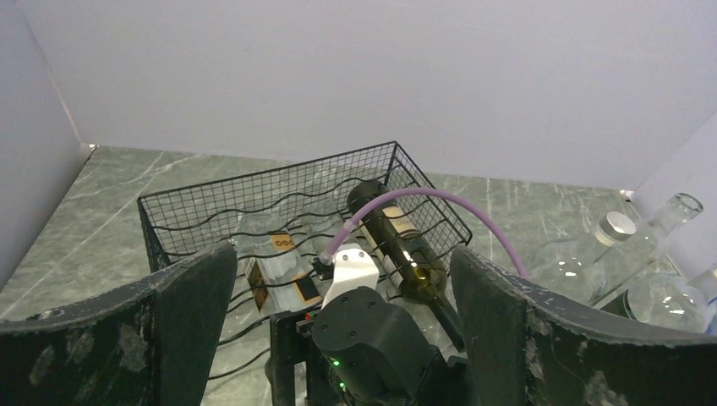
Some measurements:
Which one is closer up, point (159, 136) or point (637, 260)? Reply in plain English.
Looks like point (637, 260).
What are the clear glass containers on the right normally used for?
Holding liquids
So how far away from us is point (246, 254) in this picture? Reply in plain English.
I'd estimate 22.2 inches.
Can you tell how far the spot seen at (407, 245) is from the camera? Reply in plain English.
21.0 inches or so.
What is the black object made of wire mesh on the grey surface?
It is a wire basket.
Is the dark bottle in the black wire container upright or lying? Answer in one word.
Lying
